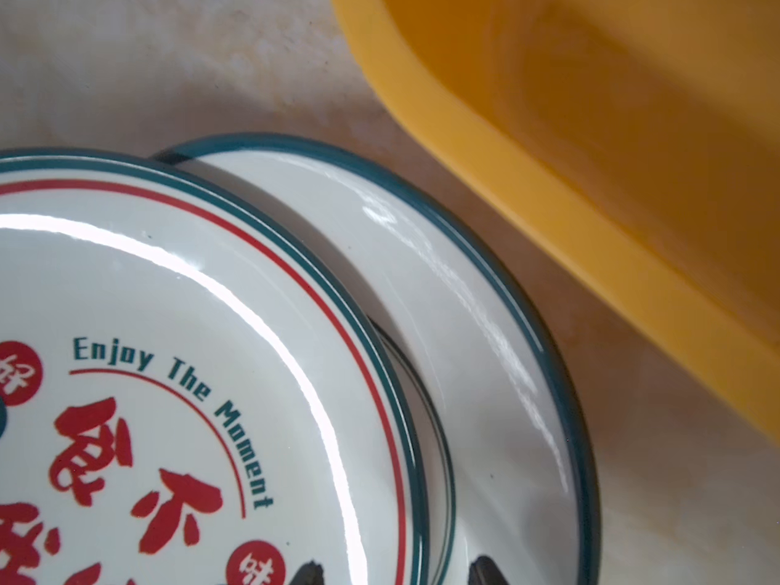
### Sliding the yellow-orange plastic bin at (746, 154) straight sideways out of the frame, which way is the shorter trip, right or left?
Right

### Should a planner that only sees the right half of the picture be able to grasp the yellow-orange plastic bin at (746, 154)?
Yes

